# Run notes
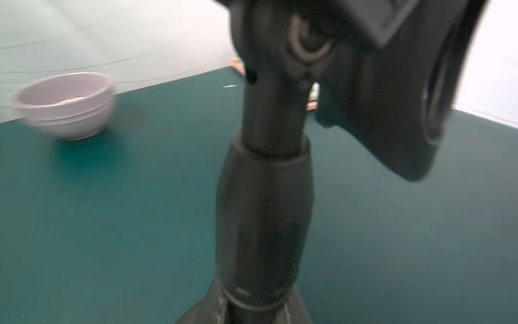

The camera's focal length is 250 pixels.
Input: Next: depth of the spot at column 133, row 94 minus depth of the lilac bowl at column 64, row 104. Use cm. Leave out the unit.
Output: 19.0
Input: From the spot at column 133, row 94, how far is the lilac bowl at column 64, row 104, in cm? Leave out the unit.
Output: 20.0
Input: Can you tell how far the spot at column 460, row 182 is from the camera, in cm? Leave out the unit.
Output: 31.4
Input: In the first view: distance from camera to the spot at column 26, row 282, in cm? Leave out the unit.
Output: 19.3
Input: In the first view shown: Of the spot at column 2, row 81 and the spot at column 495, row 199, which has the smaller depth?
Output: spot at column 495, row 199
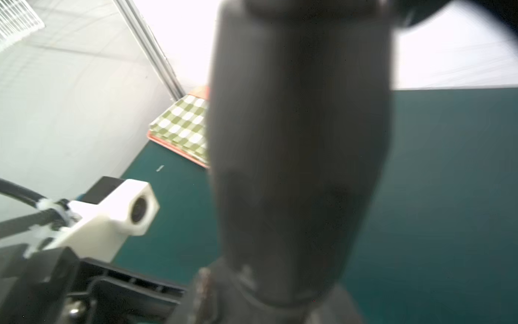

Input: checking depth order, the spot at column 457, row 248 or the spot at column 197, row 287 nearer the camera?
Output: spot at column 197, row 287
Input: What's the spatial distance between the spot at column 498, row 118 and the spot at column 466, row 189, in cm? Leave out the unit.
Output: 14.8
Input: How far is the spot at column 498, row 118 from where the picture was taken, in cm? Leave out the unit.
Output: 41.3
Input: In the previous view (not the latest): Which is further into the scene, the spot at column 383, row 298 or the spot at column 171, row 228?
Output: spot at column 171, row 228
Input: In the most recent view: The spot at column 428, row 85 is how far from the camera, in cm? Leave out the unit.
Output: 48.9
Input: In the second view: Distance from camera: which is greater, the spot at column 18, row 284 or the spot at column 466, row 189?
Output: spot at column 466, row 189
